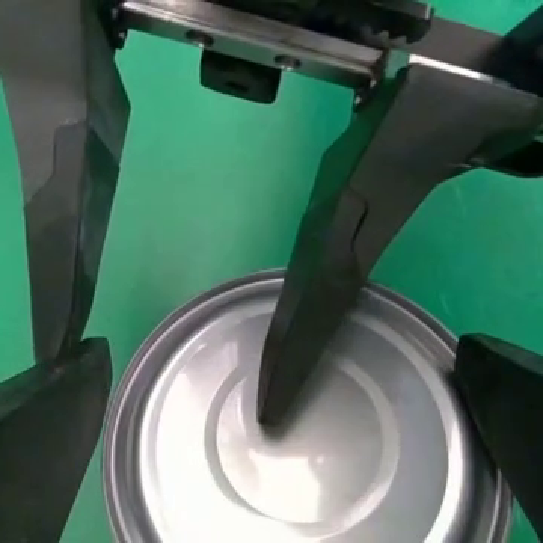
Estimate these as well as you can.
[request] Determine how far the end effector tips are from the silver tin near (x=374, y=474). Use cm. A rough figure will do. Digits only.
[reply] 3
